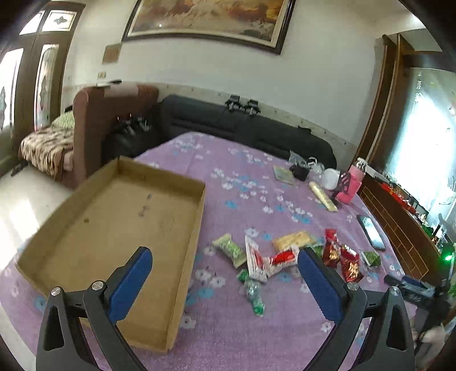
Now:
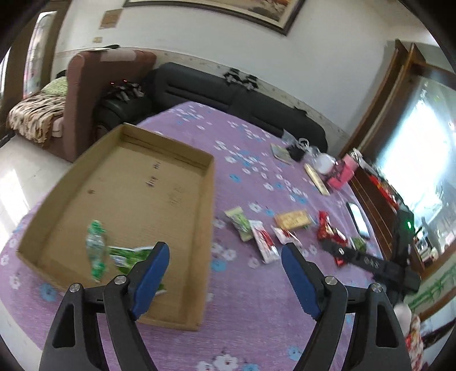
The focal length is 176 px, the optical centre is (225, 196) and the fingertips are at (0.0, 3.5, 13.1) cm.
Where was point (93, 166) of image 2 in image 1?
[90, 198]
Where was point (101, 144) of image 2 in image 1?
[97, 177]
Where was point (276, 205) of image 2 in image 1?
[274, 228]
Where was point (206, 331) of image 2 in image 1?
[185, 358]
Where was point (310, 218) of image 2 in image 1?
[313, 238]
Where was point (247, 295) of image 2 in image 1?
[235, 323]
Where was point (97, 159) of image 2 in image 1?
[94, 191]
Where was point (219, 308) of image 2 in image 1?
[202, 335]
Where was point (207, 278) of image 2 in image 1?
[185, 299]
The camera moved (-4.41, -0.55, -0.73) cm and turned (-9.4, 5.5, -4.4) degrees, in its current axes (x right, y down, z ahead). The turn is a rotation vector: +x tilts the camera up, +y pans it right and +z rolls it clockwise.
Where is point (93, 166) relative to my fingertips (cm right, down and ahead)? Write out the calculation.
Same point in image 1: (90, 198)
Lens distortion: too large to triangulate
Depth by eye ~ 22.0 cm
Right of the camera ~ -21.1 cm
Down from the camera ~ -4.8 cm
Offset = (right, down, depth) - fingertips = (-21.1, -4.8, 22.0) - (0.0, 3.5, 13.1) = (-21.1, -8.3, 8.9) cm
If I closed now, would that point be between the fingertips? no
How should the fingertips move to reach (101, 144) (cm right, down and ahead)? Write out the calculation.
Same point in image 1: (97, 177)
Lens distortion: too large to triangulate
Depth by eye ~ 22.8 cm
Right of the camera ~ -20.6 cm
Down from the camera ~ -8.6 cm
Offset = (right, down, depth) - fingertips = (-20.6, -8.6, 22.8) - (0.0, 3.5, 13.1) = (-20.6, -12.1, 9.7) cm
If I closed now, would that point be between the fingertips? no
